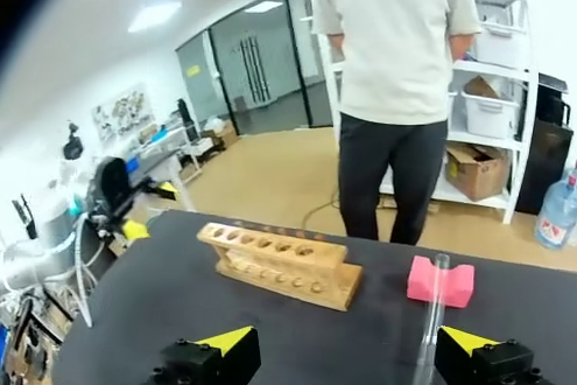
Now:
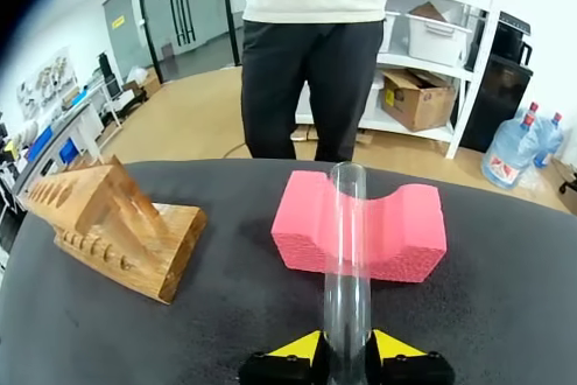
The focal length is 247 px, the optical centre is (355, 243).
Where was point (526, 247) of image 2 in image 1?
[524, 292]
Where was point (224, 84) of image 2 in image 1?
[299, 145]
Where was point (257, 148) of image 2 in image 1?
[349, 217]
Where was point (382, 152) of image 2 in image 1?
[448, 219]
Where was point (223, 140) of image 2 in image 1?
[305, 199]
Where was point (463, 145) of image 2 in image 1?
[518, 209]
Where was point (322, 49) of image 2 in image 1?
[404, 144]
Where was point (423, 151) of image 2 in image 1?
[483, 217]
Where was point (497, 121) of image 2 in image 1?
[546, 185]
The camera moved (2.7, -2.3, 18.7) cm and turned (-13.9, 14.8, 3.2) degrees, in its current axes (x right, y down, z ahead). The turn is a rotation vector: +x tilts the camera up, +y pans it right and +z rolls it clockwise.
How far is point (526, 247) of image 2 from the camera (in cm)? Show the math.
In image 1: (524, 292)
Lens distortion: too large to triangulate
Depth by eye ~ 15.9 cm
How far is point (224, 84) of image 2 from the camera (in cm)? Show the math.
In image 1: (299, 145)
Lens distortion: too large to triangulate
Depth by eye ~ 198.1 cm
